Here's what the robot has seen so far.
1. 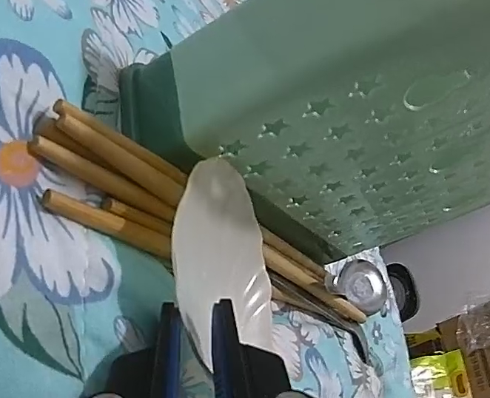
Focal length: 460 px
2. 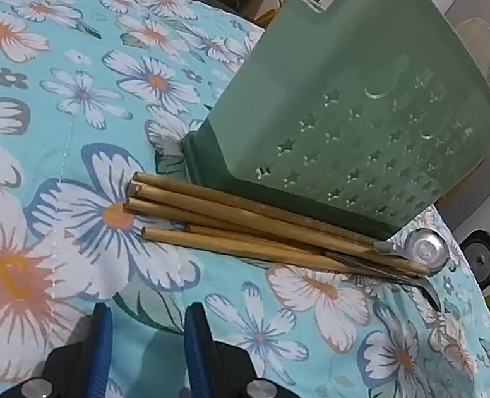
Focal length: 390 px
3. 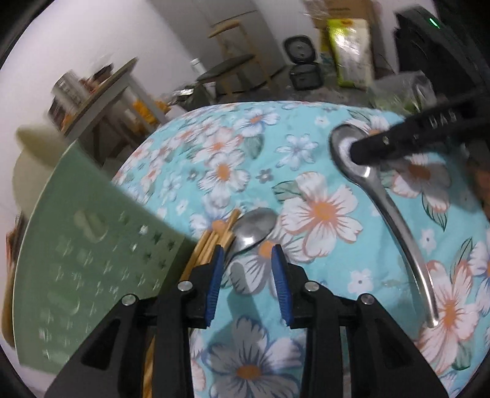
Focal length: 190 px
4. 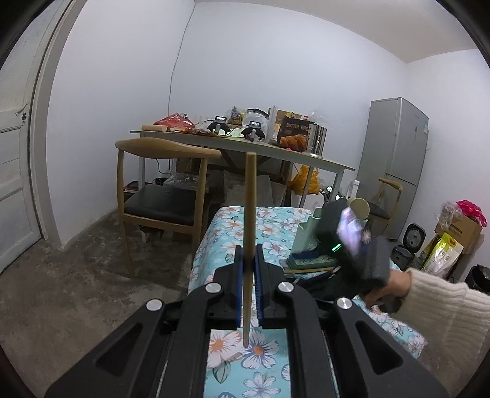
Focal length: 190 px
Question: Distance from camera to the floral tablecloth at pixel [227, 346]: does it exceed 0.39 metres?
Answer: no

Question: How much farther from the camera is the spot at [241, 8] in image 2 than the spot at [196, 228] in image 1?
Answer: 1.363 metres

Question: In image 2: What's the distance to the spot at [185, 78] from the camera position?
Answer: about 0.282 metres

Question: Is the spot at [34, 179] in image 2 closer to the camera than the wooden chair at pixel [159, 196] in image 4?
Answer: yes

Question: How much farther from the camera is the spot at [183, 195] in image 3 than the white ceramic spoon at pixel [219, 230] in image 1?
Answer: 0.060 metres

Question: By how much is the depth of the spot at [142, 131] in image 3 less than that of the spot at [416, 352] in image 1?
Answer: 0.418 metres

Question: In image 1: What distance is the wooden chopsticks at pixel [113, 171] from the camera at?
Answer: about 0.125 metres

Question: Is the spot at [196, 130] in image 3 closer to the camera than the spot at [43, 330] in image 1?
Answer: no

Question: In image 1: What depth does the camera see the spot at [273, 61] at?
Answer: about 0.140 metres

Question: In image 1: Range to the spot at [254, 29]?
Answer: about 0.150 metres

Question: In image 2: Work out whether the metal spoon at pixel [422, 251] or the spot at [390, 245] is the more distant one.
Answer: the metal spoon at pixel [422, 251]

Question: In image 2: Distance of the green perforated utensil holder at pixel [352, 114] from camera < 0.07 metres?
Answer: no

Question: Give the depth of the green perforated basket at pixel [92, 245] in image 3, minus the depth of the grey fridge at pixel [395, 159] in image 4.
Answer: -1.367 metres

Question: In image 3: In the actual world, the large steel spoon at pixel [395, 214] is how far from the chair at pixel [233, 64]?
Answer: about 1.244 metres

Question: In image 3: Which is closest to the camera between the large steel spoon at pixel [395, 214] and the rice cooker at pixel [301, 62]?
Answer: the large steel spoon

